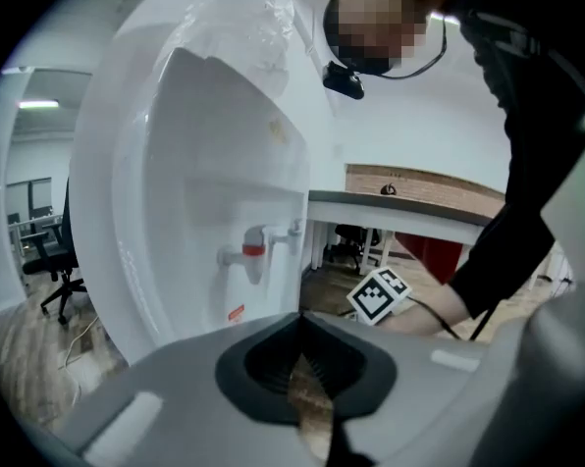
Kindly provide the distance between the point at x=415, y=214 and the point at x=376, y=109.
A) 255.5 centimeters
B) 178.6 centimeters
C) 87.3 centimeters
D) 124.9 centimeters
A)
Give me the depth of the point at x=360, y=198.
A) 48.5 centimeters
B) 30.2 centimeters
B)
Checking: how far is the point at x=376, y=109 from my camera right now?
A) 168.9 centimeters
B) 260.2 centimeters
A)
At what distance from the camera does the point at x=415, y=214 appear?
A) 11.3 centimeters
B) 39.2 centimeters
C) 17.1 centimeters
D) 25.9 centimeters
D)
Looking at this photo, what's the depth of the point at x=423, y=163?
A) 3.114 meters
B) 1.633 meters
B)
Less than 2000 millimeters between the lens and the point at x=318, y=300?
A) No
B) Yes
B)
